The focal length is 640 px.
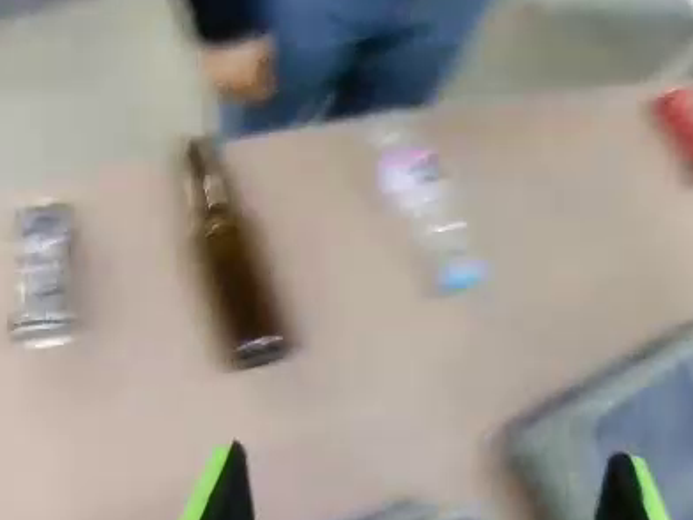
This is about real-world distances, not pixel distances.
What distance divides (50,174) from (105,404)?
1.160 metres

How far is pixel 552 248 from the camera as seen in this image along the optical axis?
61.4cm

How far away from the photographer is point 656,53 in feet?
7.052

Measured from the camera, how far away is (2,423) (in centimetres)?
44.6

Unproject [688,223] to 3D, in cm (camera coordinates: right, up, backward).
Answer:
(39.8, 4.8, -67.7)

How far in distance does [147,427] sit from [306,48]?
18.72 inches

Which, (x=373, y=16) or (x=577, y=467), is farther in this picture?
(x=373, y=16)

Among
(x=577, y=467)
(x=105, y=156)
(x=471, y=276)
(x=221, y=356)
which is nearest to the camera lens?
(x=577, y=467)

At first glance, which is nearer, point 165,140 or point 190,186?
point 190,186

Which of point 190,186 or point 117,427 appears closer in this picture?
point 117,427

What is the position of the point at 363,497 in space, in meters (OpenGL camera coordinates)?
(0.012, -0.189, -0.486)

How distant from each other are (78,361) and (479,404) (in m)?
0.338

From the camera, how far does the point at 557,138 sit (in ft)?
2.207

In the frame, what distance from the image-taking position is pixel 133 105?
1.572m

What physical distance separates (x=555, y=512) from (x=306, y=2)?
56.6cm

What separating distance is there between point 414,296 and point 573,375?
0.556 feet

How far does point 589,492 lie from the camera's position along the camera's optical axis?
1.401ft

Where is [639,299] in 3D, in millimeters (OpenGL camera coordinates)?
(302, -38, -616)

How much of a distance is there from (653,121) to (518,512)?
1.665 ft

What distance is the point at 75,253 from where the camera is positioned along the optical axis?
0.506 metres

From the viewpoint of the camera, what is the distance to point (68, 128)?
1.503 m

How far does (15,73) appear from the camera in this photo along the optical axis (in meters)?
1.524

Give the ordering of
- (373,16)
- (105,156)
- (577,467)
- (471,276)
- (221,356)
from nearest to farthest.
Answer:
1. (577,467)
2. (221,356)
3. (471,276)
4. (373,16)
5. (105,156)
